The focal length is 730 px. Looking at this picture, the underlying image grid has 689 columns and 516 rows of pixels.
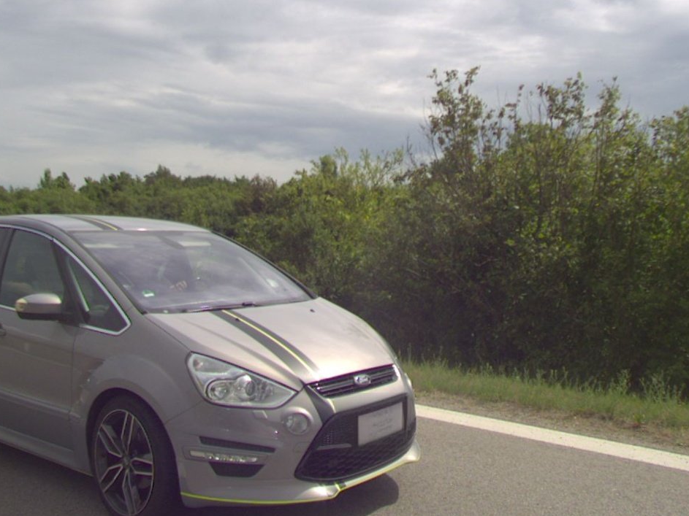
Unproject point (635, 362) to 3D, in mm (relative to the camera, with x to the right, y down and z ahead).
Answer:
(4191, 1456, 10859)

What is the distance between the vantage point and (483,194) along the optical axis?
12193mm

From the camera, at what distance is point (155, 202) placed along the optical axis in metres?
69.9

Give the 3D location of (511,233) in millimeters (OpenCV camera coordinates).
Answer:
(2681, -398, 11923)

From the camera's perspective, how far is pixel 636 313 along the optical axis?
399 inches

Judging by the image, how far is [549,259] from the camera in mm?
11716

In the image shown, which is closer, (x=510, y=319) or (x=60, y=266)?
(x=60, y=266)

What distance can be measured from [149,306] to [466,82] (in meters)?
9.46

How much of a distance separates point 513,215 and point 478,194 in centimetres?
67

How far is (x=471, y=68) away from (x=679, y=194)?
4.12 metres

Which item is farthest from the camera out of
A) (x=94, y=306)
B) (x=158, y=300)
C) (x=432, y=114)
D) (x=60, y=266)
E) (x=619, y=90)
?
(x=432, y=114)

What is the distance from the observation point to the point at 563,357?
11449 mm

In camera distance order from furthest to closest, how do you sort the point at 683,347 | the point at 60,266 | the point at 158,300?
1. the point at 683,347
2. the point at 60,266
3. the point at 158,300

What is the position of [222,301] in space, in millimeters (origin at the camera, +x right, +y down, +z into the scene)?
(-874, 296, 5173)

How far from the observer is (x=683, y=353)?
34.4ft

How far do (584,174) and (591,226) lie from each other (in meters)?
1.28

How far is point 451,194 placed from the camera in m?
13.7

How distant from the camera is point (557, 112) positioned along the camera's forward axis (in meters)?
12.3

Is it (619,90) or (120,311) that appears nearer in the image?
(120,311)

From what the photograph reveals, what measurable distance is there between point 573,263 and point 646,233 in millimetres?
1018

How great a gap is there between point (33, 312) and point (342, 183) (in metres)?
14.5

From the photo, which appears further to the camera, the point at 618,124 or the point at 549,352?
the point at 549,352

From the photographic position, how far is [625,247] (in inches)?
411
